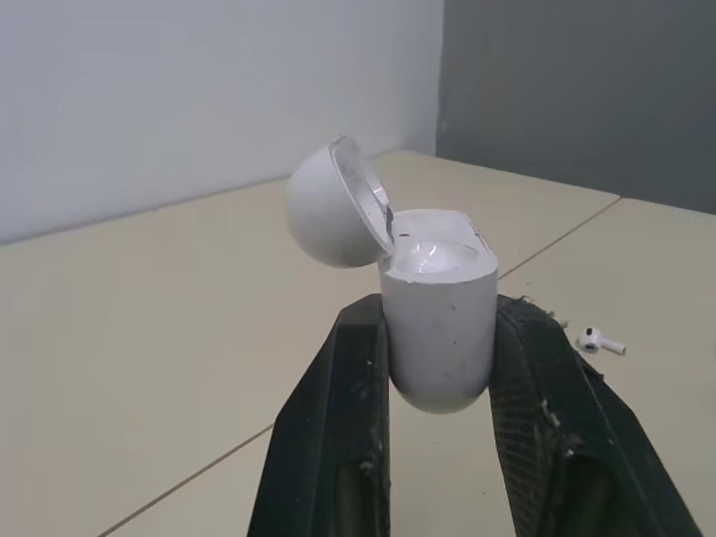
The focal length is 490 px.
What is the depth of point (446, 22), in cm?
84.9
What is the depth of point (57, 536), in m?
0.208
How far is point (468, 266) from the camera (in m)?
0.078
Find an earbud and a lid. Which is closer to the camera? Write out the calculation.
Earbud: at (590, 340), depth: about 32.2 cm
Lid: at (340, 217), depth: about 7.7 cm
Compare the depths: 7.7 < 32.2
Closer to the camera: lid
